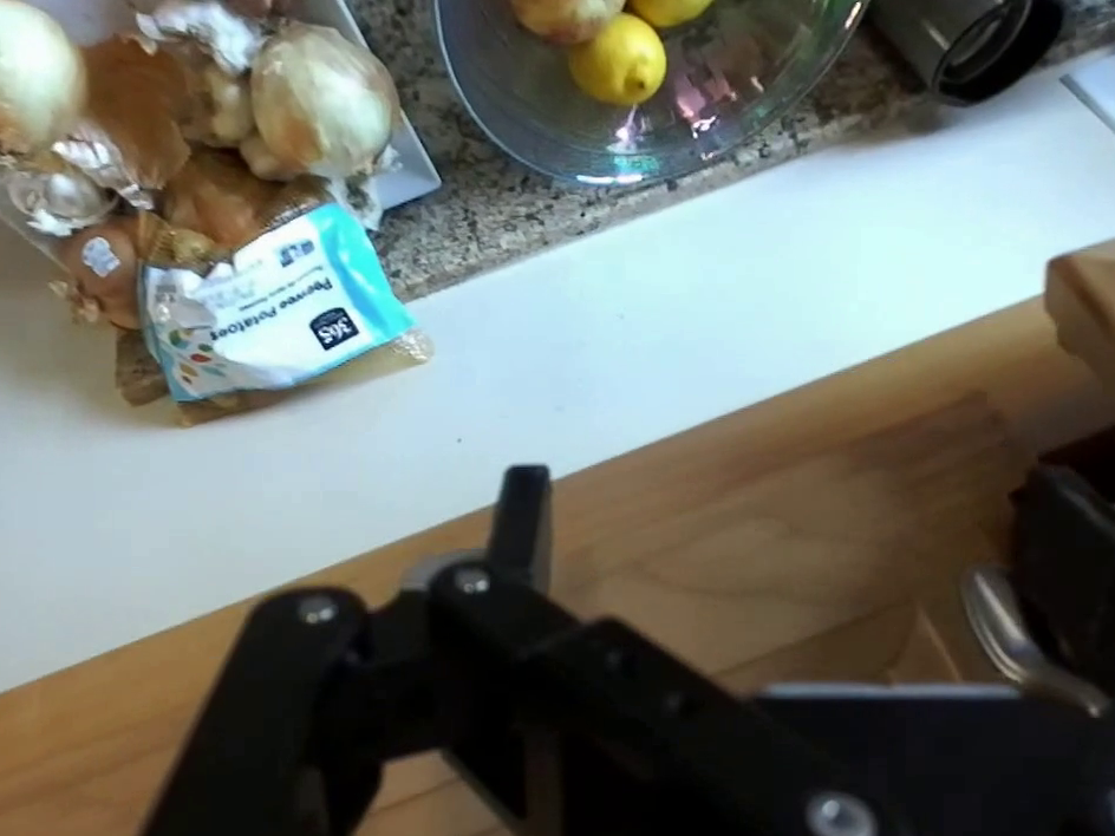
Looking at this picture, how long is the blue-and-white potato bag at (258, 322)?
approx. 163mm

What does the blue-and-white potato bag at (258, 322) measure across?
approx. 98mm

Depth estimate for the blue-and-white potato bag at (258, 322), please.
approx. 578mm

